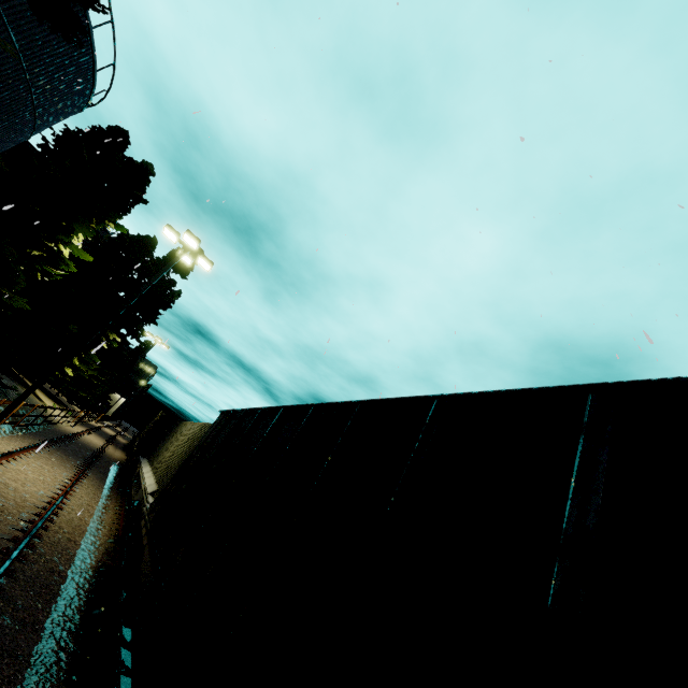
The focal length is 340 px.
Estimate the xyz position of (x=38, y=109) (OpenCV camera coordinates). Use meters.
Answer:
(-12.91, -9.92, 14.52)

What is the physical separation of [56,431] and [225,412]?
2014cm

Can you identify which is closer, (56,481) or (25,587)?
(25,587)

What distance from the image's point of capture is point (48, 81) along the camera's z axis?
45.3 feet

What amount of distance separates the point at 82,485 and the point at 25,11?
1686 cm

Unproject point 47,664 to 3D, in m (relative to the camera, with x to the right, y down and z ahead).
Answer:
(-3.98, 4.31, 4.62)

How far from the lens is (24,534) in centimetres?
714

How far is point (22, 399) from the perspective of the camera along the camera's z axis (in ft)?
37.8

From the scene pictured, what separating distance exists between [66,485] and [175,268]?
24.8 metres

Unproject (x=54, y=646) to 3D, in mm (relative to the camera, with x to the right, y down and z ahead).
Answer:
(-4185, 4371, 4969)

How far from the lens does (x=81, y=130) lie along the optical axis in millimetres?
23484

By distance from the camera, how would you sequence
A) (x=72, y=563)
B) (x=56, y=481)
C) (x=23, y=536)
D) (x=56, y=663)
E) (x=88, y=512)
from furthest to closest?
1. (x=56, y=481)
2. (x=88, y=512)
3. (x=72, y=563)
4. (x=23, y=536)
5. (x=56, y=663)

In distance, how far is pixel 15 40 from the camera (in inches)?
466

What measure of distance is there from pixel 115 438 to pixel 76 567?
4332 cm

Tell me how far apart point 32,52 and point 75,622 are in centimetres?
1805

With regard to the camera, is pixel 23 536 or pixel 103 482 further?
pixel 103 482

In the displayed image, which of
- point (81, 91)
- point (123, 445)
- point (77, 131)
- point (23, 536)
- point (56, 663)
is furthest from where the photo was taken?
point (123, 445)

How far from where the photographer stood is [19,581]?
5.74 metres

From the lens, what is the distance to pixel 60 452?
55.4 ft

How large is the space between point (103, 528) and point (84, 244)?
2508cm

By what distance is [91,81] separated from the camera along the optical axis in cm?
1570

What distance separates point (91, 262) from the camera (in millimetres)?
19859

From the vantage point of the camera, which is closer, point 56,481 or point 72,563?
point 72,563
